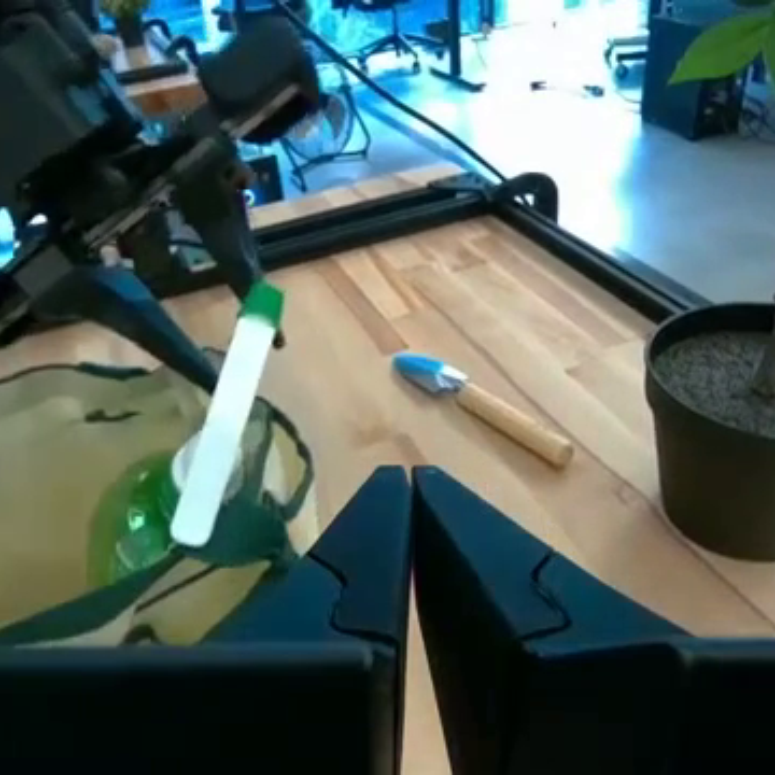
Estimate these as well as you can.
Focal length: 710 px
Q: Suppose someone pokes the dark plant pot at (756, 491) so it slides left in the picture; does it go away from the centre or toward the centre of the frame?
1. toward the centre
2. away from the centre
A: 1. toward the centre
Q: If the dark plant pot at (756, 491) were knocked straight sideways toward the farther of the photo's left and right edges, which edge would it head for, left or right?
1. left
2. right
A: 1. left
